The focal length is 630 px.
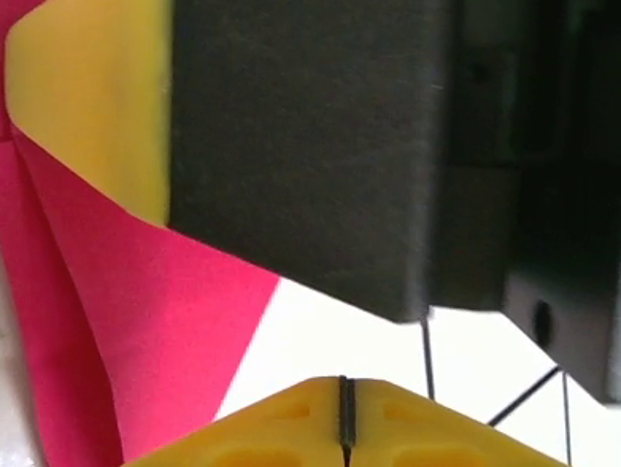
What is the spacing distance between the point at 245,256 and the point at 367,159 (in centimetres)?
1.9

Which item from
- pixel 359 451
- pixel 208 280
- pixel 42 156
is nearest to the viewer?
pixel 359 451

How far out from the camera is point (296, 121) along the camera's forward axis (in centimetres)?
7.3

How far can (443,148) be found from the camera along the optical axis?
77mm

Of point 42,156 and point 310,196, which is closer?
point 310,196

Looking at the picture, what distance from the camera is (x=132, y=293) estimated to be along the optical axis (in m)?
0.12

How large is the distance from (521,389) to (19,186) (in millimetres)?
202

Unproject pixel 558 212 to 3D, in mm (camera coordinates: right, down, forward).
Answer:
(31, -3, 77)

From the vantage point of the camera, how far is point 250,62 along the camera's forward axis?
0.236ft

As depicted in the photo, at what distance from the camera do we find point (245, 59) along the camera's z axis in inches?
2.82

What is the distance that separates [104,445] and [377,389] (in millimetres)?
61

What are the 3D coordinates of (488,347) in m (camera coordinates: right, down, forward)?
(0.064, 0.040, 0.225)

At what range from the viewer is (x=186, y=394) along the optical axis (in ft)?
0.44

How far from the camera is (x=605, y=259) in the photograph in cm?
6.8

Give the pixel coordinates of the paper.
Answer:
(153, 275)

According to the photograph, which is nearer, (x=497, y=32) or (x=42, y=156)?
(x=497, y=32)

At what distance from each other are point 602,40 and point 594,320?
0.03 m

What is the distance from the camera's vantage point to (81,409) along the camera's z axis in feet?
0.39
